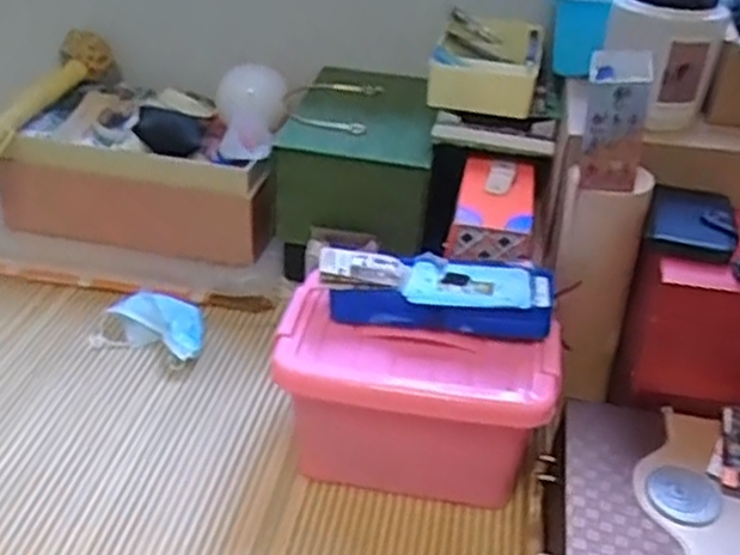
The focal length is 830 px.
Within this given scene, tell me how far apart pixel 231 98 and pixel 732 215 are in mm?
613

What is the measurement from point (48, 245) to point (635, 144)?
2.506 feet

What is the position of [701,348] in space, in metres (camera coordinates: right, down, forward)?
(0.291, 0.063, 0.742)

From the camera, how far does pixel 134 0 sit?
4.578ft

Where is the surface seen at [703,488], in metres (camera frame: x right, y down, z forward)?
(0.274, 0.174, 0.695)

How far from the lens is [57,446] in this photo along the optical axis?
844mm

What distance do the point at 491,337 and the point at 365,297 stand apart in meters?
0.125

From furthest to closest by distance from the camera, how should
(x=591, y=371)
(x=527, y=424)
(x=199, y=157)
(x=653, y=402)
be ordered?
(x=199, y=157), (x=591, y=371), (x=653, y=402), (x=527, y=424)

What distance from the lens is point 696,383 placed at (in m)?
0.766

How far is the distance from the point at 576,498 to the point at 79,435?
1.644ft

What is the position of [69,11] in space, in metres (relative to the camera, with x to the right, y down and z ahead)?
(-0.529, -0.468, 1.454)

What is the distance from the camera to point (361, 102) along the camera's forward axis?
105.8 centimetres

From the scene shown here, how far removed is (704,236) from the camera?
0.748 meters

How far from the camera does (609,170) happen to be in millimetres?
747

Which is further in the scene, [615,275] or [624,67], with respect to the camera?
[615,275]

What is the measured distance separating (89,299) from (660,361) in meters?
0.692

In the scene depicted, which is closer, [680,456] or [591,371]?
[680,456]

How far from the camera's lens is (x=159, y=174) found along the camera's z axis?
102.1 centimetres

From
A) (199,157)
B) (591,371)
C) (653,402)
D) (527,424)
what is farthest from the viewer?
(199,157)

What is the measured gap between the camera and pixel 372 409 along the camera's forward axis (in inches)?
28.95

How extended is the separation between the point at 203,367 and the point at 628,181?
49.6 cm

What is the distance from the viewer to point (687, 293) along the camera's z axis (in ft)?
2.335
